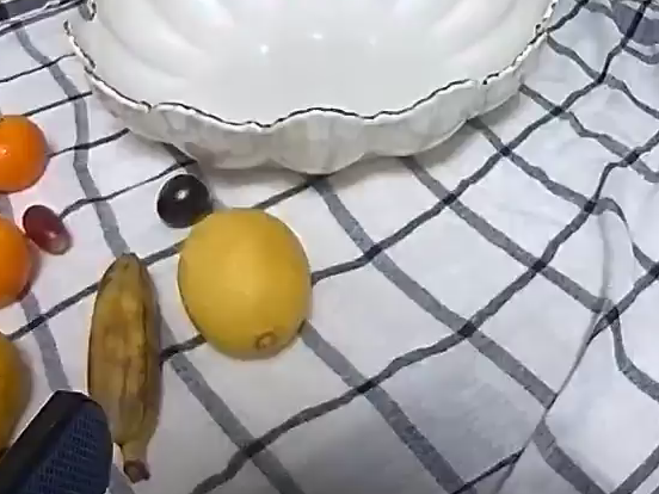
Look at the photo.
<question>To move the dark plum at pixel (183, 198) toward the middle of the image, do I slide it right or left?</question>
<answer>Right.</answer>
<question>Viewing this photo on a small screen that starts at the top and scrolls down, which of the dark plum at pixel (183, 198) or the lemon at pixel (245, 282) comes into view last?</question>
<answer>The lemon.</answer>
